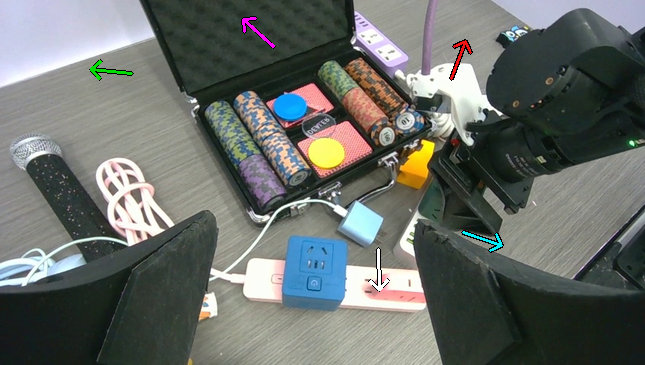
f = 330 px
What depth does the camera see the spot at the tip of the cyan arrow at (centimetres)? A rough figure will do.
~43 cm.

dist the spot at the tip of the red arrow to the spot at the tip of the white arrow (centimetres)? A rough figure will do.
~55 cm.

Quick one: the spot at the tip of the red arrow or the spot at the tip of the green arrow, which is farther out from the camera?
The spot at the tip of the red arrow.

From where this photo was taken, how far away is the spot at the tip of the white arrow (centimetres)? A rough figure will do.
~33 cm.

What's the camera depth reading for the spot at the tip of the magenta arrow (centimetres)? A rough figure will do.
~46 cm.

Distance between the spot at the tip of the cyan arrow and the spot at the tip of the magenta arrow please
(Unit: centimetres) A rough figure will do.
~47 cm.

